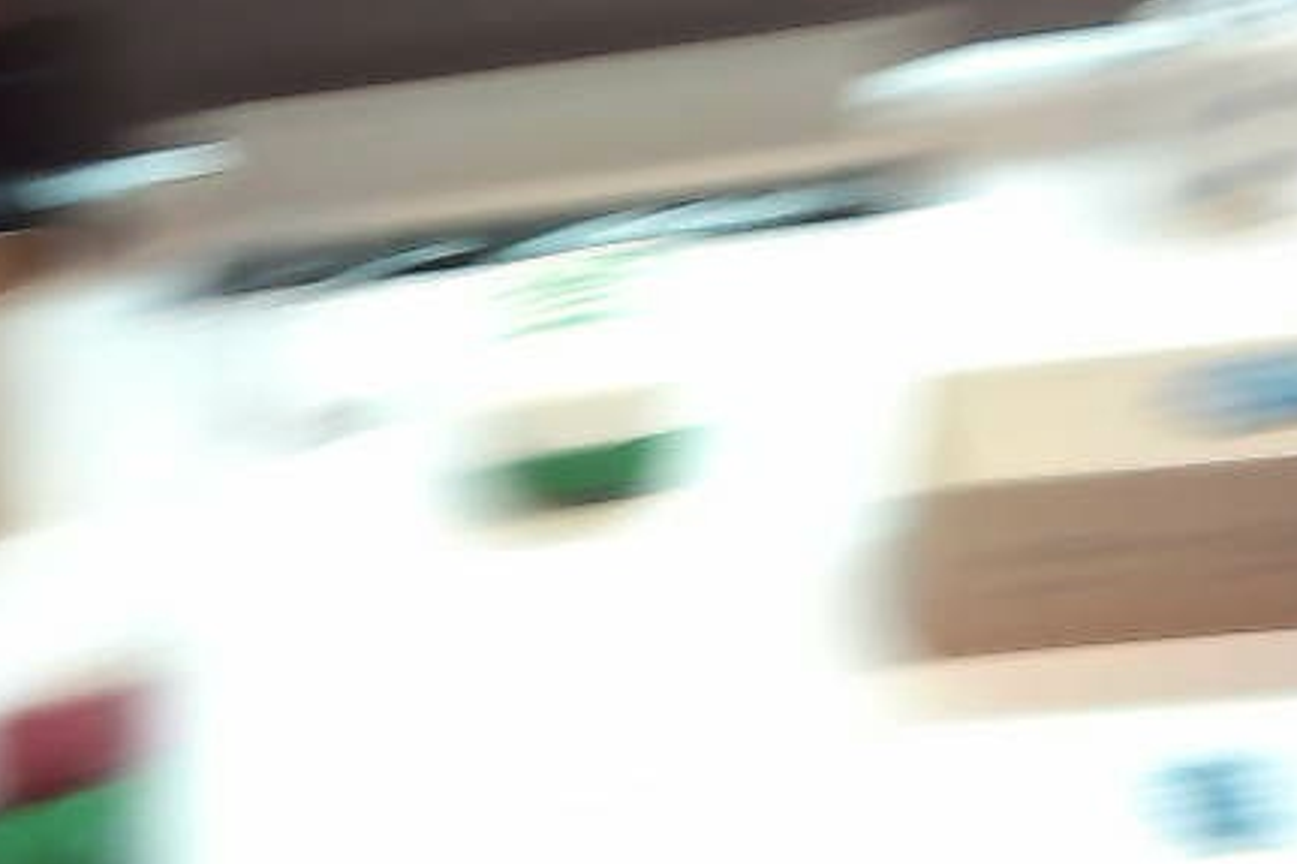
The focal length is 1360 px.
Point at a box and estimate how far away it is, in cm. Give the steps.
Pixel: (1277, 480)
Opposite edges: (1204, 349), (1229, 631)
Span in pixels = sqrt((1229 - 1204)^2 + (631 - 349)^2) = 283 px
Physical span: about 9.0 cm
Depth = focal length * physical span / span in pixels = 1360 * 9.0 / 283 = 43.3 cm
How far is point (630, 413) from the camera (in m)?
0.486
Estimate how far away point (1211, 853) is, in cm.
37.6
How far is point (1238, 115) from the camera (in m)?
0.586
